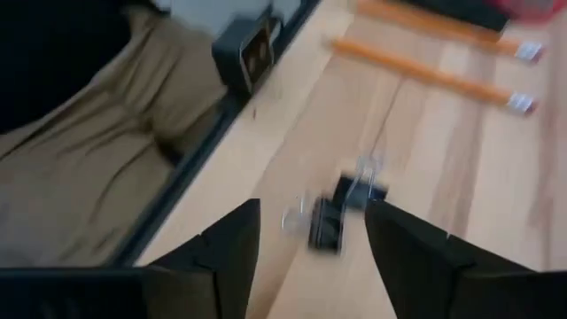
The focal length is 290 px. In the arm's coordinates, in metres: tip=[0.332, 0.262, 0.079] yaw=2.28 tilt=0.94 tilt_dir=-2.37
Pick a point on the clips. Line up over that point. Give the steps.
Clips: pixel (334, 218)
Where the gripper would land: (311, 261)
Error right in the picture ≈ 0.015 m
Error up in the picture ≈ 0.024 m
Picture right, in the arm's axes = (cos(yaw), sin(yaw)) = (cos(2.28), sin(2.28)) = (-0.651, 0.759)
Picture up, in the arm's axes = (-sin(yaw), cos(yaw)) = (-0.759, -0.651)
Move = error right × picture right + error up × picture up = 0.015 × (-0.651, 0.759) + 0.024 × (-0.759, -0.651) = (-0.028, -0.004) m
Goal = tip + move = (0.332, 0.262) + (-0.028, -0.004) = (0.304, 0.258) m
Length of the move = √((-0.028)² + (-0.004)²) = 0.028 m
Already lined up (within 0.02 m)? 0.028 ≥ 0.02, so no
